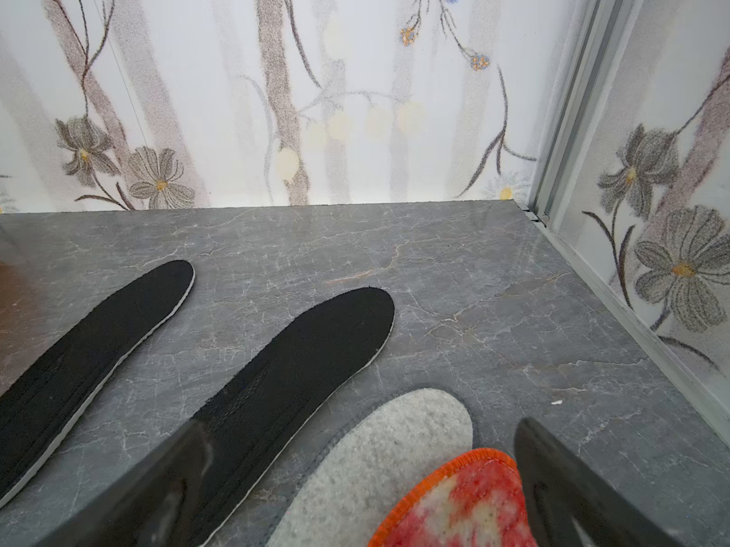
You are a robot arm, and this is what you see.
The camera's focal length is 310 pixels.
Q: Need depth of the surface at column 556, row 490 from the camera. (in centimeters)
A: 8.0 centimeters
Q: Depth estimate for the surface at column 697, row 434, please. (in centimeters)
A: 21.0 centimeters
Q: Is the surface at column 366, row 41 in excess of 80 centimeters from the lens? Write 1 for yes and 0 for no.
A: 0
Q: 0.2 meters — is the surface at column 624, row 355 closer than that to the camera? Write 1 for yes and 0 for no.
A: 0
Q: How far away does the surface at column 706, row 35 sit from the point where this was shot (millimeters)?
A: 292 millimeters
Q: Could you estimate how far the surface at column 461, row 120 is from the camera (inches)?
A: 17.6 inches
